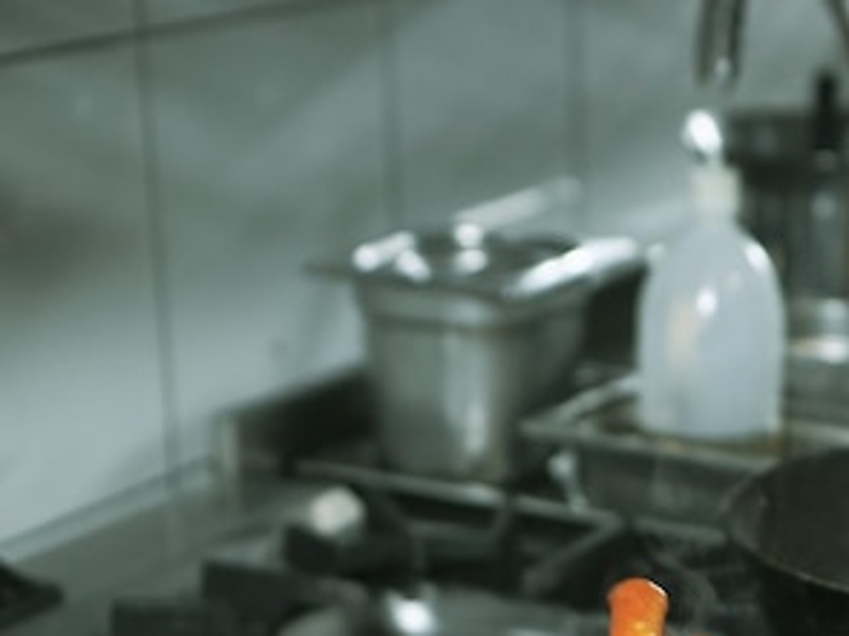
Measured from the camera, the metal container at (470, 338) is 2.1 m away.
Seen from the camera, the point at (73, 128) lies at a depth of 2.0 m.
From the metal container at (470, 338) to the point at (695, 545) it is 0.2 m.
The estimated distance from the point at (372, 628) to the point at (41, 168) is 0.3 m.
